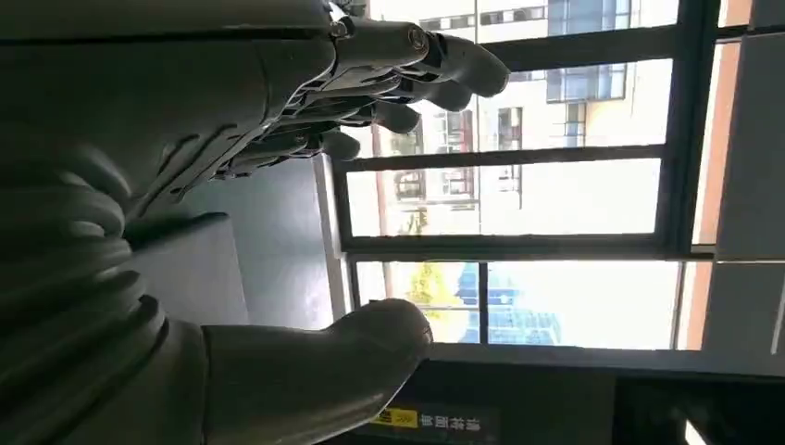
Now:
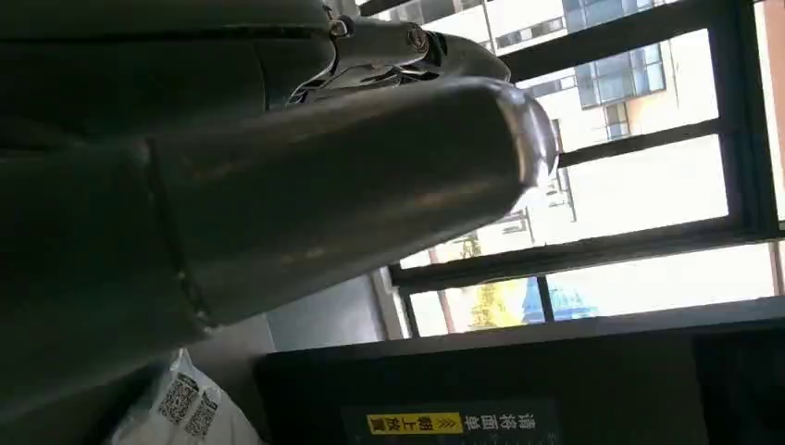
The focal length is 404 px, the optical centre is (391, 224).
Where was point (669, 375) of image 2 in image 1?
[594, 403]
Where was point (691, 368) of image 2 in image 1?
[611, 400]
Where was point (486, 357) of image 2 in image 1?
[449, 369]
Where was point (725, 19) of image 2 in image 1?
[689, 52]
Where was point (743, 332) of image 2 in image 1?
[656, 378]
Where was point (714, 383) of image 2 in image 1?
[626, 413]
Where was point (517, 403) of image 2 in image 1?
[467, 409]
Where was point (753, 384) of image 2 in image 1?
[654, 417]
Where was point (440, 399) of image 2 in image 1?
[401, 397]
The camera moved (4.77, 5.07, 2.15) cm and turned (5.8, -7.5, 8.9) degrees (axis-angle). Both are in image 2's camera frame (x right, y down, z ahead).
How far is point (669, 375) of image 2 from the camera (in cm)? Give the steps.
In image 1: (594, 403)
Lens distortion: small
With the camera's turn undone = (594, 403) rotated by (-5.8, 7.5, -8.9) degrees = (712, 429)
Disparity in y = 429 - 375 = 54 px
Pixels from centre = 429 - 224 = 205 px
Depth = (focal length · move down - pixels from centre · move ahead) / disparity = (404 · 5.07 - 205 · 2.15) / 54 = (2048.28 - 440.75) / 54 = 1607.53 / 54 = 29.8 cm
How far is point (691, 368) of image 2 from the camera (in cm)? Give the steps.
In image 1: (611, 400)
Lens distortion: small
With the camera's turn undone = (611, 400) rotated by (-5.8, 7.5, -8.9) degrees = (732, 424)
Disparity in y = 424 - 368 = 56 px
Pixels from centre = 424 - 224 = 200 px
Depth = (focal length · move down - pixels from centre · move ahead) / disparity = (404 · 5.07 - 200 · 2.15) / 56 = (2048.28 - 430) / 56 = 1618.28 / 56 = 28.9 cm
